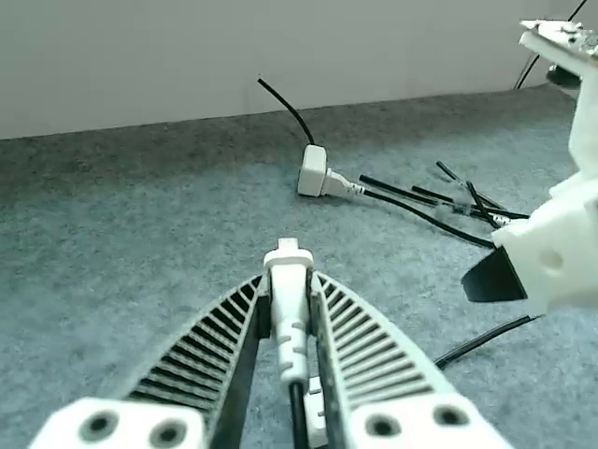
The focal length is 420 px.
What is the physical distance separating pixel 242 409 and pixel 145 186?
32.9 cm

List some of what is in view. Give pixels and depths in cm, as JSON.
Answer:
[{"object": "white two-prong plug", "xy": [289, 285], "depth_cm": 13.3}]

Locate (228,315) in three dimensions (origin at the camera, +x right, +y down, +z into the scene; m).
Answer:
(-0.018, 0.024, 0.109)

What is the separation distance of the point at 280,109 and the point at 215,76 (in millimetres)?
91

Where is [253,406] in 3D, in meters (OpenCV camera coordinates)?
(-0.026, 0.104, 0.243)

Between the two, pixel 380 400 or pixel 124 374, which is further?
pixel 124 374

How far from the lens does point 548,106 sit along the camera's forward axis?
66.7 cm

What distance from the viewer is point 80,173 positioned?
0.40 m

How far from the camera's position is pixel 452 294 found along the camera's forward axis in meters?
0.32

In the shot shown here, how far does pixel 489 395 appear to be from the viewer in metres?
0.26

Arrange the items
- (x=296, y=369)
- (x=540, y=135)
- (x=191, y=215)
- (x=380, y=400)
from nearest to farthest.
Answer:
1. (x=380, y=400)
2. (x=296, y=369)
3. (x=191, y=215)
4. (x=540, y=135)

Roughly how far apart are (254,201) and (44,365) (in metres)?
0.21

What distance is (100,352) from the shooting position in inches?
10.16

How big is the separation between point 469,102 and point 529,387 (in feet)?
1.60

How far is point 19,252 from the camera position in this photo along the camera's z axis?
12.30 inches

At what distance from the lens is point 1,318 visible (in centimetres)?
26.7

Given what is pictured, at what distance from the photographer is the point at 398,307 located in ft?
1.01

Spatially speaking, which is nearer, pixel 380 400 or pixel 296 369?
pixel 380 400
